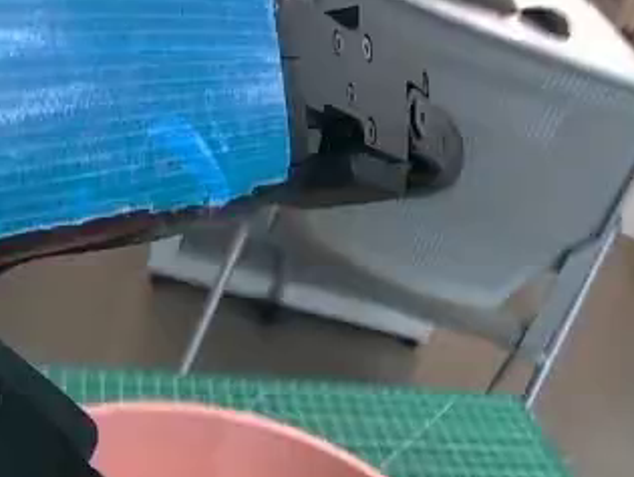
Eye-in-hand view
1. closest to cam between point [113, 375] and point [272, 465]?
point [272, 465]
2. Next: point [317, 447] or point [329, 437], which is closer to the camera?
point [317, 447]
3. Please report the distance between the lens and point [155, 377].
approximately 43.0 cm
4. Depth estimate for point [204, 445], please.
approximately 27.5 cm
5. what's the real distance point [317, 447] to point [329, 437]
approximately 15.7 cm
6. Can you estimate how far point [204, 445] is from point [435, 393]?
approximately 25.2 cm
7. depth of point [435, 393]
approximately 49.8 cm
